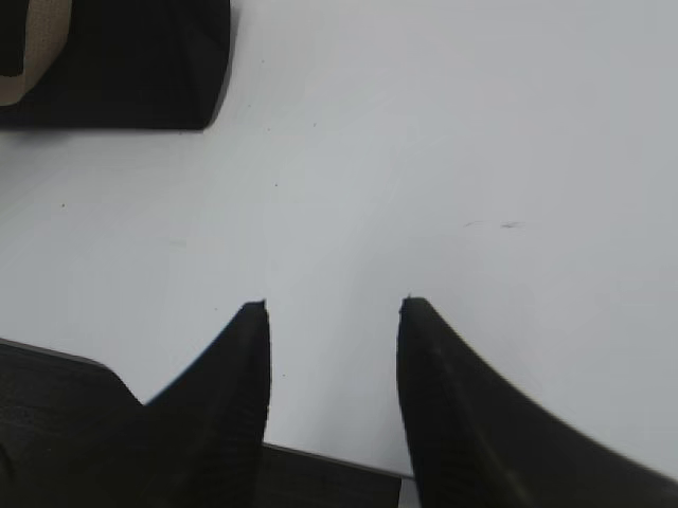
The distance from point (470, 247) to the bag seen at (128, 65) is two hundred seventy-one millimetres.
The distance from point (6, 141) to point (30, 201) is fifty-nine millimetres.
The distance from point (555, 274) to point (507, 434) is three hundred eight millimetres.
